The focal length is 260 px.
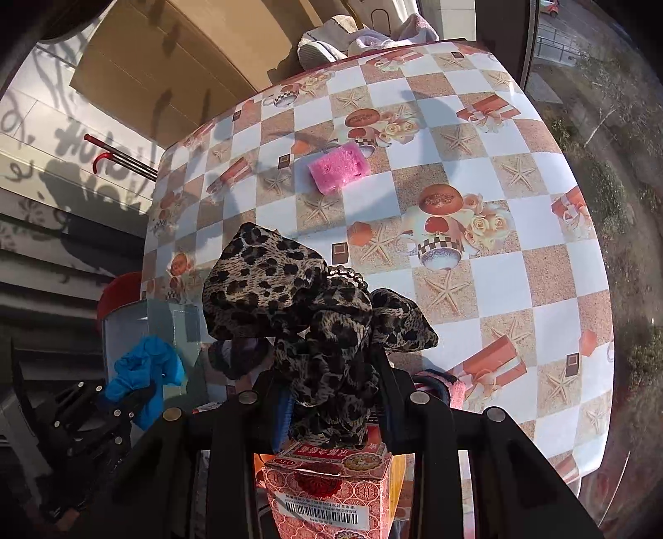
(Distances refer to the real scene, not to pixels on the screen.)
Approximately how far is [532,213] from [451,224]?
4.26 inches

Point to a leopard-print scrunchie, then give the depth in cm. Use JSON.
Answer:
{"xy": [307, 307], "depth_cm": 10.0}

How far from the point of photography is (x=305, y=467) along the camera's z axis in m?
0.128

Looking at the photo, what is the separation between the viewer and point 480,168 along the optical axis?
25.3 cm

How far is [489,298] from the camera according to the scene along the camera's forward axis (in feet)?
0.764

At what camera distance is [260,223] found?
1.133ft

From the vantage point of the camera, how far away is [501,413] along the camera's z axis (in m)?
0.063

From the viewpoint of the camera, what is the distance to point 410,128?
291 millimetres

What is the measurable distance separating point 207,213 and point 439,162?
1.206 feet

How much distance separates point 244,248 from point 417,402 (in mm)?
91

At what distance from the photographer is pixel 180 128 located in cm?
67.3

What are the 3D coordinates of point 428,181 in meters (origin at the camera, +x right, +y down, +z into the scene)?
(0.112, -0.122, 0.273)

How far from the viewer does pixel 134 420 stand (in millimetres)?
144

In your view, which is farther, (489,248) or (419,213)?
(419,213)

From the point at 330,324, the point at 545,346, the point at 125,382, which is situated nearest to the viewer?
the point at 330,324

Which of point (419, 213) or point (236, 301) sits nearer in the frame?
point (236, 301)

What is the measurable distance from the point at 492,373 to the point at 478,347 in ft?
0.111

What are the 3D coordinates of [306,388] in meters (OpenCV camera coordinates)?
(-0.010, 0.038, 0.086)
